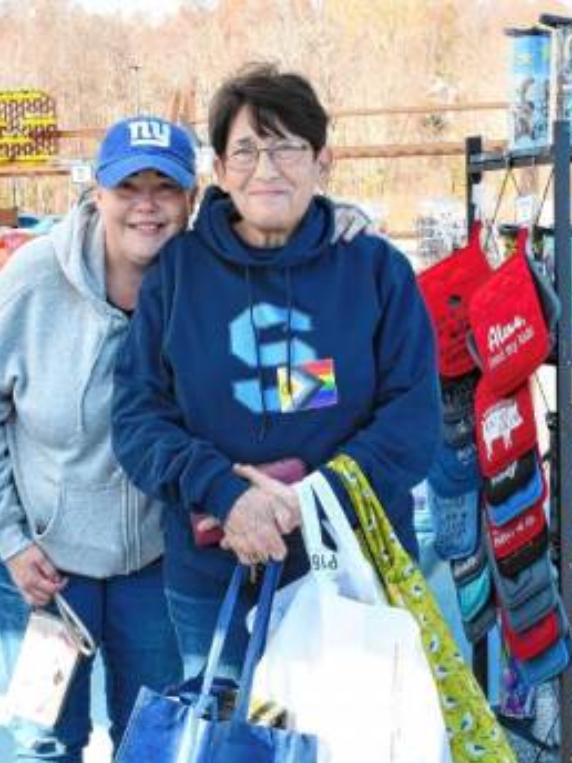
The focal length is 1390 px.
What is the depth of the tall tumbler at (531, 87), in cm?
292.0
